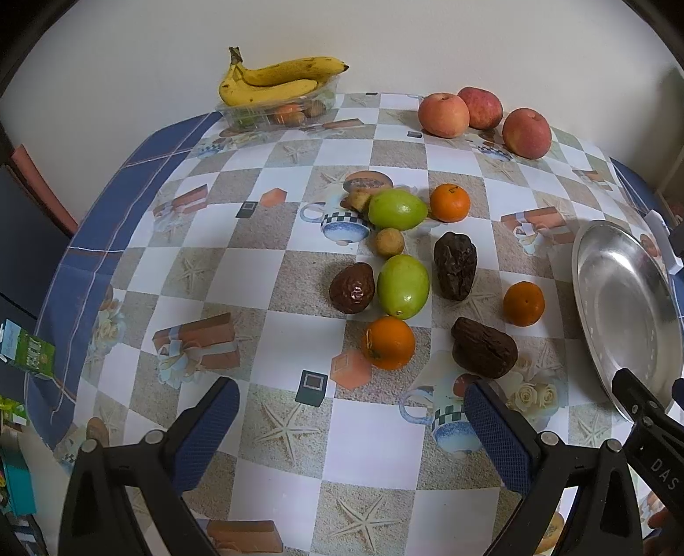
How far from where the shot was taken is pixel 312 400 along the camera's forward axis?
177 millimetres

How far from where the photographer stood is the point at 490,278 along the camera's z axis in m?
0.214

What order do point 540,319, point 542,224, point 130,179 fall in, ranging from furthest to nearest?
point 130,179 > point 542,224 > point 540,319

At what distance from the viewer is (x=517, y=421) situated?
67mm

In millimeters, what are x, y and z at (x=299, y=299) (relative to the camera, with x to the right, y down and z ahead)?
(-35, 17, 220)

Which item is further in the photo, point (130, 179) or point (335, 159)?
point (130, 179)

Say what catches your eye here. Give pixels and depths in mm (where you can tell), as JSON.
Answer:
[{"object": "green carton", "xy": [26, 349]}, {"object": "small tan fruit", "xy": [388, 242], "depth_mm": 217}]

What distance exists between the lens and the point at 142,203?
1.084 ft

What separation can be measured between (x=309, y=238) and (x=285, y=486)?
212mm

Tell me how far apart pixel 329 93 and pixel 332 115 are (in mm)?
39

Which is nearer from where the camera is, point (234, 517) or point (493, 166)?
point (234, 517)

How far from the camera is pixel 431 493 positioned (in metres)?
0.134

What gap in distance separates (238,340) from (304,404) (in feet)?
0.251

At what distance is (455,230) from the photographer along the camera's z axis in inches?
9.53

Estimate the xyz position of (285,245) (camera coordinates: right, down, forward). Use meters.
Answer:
(-0.053, -0.031, 0.251)

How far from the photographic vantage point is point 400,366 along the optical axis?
0.545ft

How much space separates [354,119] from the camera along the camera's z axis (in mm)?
368

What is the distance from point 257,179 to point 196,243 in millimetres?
106
